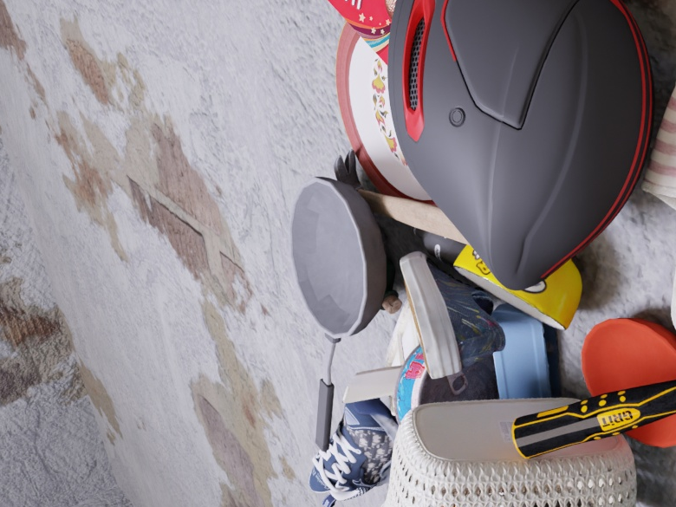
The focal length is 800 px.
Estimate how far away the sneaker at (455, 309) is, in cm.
79.0
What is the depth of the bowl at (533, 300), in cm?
71.4
